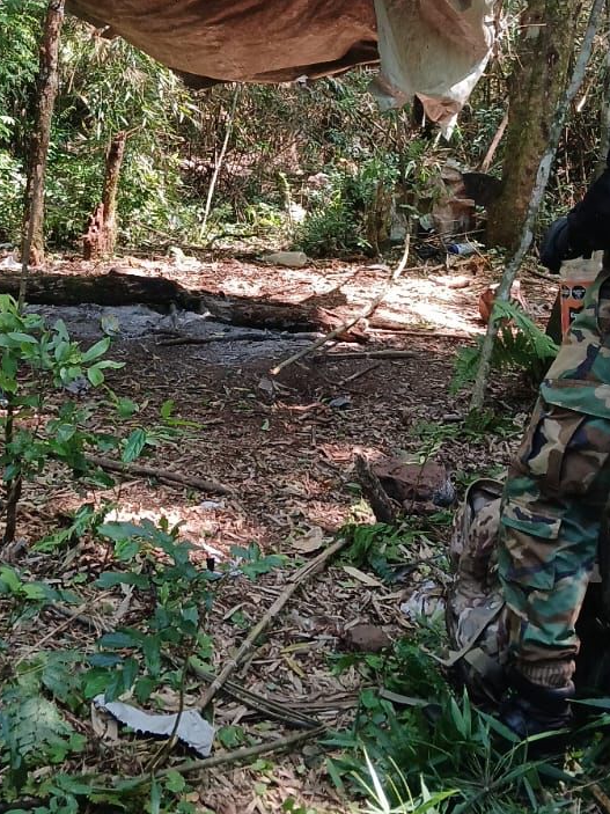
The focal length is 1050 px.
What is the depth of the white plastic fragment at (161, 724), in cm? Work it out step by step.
Edge pixels: (95, 699), (214, 739)
True size ≈ 23.5 cm
Apparent size = √((214 − 95)² + (739 − 699)²) = 126 px
Depth = focal length × true size ÷ apparent size = 1050 × 23.5 ÷ 126 = 195.8 cm
